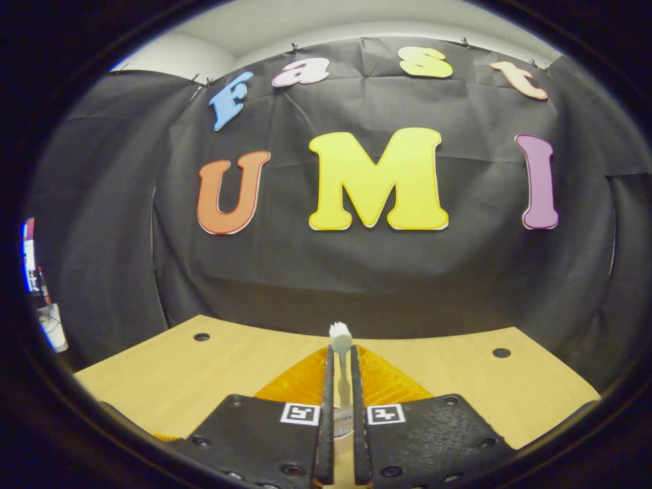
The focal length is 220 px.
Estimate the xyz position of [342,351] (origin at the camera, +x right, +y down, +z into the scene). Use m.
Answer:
(0.010, 0.081, 0.129)

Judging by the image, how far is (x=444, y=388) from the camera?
0.307m

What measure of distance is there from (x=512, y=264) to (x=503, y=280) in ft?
0.181

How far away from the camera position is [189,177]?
75.2 centimetres

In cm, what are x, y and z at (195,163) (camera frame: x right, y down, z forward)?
(-57.2, -39.6, 75.7)

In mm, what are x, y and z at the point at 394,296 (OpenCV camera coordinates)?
(174, 152, 526)

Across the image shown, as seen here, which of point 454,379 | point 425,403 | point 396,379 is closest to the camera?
point 425,403

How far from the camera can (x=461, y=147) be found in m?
0.446

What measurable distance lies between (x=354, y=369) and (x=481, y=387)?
439 millimetres

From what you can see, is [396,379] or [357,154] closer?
[396,379]

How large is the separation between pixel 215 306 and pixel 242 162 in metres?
0.588

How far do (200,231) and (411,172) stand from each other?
741 mm

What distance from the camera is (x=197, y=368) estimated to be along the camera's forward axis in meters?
0.402

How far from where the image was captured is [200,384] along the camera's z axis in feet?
1.106

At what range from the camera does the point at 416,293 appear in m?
0.510

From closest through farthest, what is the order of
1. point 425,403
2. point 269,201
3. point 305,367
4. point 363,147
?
point 425,403, point 305,367, point 363,147, point 269,201

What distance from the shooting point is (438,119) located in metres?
0.466

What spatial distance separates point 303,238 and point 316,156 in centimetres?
27.5

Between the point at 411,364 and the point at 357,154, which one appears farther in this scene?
the point at 357,154

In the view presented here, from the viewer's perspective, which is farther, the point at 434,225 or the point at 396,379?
the point at 434,225

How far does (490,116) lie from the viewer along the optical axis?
0.399m

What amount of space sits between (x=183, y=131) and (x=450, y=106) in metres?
1.123

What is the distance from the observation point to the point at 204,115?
75.1 cm
